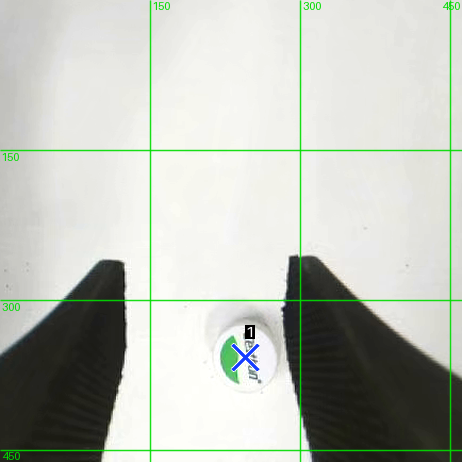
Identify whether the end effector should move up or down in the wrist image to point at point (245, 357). Down.
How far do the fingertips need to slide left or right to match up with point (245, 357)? Right by 0.020 metres.
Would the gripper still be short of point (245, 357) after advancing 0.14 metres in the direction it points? No.
